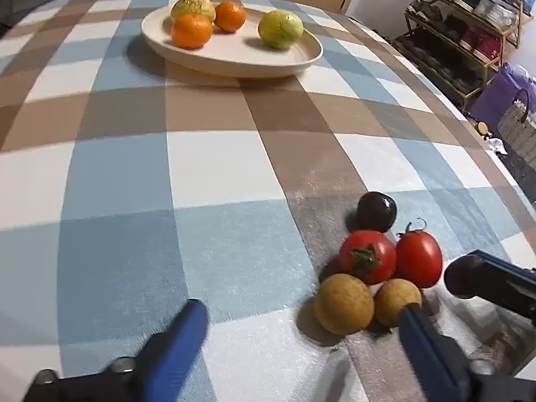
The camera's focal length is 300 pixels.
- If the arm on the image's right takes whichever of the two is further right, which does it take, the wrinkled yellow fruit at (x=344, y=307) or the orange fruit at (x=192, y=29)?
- The wrinkled yellow fruit.
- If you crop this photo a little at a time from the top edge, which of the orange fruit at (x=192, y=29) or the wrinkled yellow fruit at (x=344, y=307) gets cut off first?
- The orange fruit.
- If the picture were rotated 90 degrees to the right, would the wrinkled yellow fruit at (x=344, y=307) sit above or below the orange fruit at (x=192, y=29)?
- Below.
